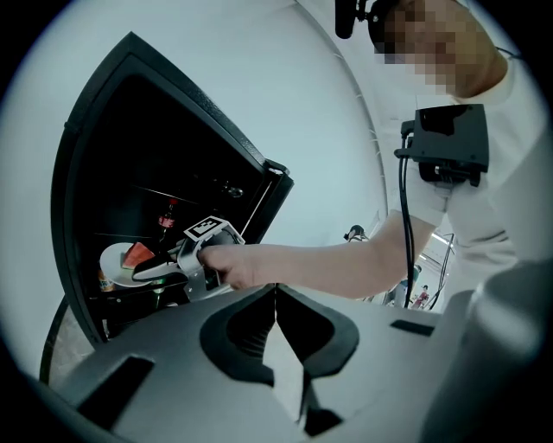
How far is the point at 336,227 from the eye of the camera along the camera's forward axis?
5.925 ft

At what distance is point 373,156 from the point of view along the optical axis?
66.04 inches

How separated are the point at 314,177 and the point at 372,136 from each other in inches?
54.61

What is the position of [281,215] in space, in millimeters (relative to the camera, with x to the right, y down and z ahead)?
(36, -54, 1163)

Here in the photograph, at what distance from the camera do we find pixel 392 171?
202.3 cm

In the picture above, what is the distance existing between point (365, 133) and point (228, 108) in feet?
5.74

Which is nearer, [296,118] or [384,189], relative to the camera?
[296,118]

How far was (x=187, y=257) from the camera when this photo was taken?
0.511 feet

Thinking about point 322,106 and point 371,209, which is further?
point 371,209

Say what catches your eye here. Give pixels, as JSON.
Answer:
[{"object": "plate", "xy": [113, 259]}]

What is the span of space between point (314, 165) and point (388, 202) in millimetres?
3112

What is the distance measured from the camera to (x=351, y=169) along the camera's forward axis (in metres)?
1.46

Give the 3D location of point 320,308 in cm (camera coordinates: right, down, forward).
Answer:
(2.5, 5.0, 6.5)

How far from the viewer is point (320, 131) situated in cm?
100.6

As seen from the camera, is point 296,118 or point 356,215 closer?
point 296,118

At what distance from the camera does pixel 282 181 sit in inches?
12.53

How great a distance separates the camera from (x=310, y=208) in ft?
4.40

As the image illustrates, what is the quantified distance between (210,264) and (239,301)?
126mm
